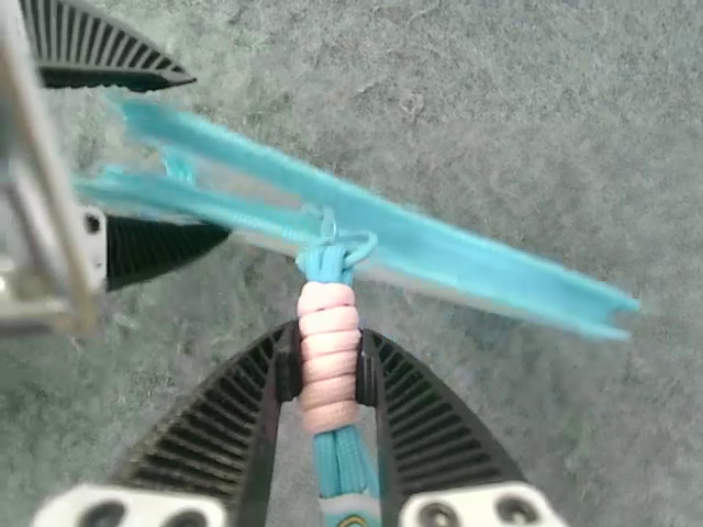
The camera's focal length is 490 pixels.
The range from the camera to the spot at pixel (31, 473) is 257 millimeters.
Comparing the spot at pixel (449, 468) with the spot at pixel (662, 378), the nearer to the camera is the spot at pixel (449, 468).
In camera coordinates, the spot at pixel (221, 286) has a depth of 275 millimeters.
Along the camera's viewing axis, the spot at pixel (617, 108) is 318 millimeters out.
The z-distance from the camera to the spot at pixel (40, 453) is 258 millimeters.
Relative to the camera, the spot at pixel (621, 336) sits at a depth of 307 millimeters.
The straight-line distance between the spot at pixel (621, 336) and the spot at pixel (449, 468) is 265 millimeters.
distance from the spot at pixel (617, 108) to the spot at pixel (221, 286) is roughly 270 millimeters
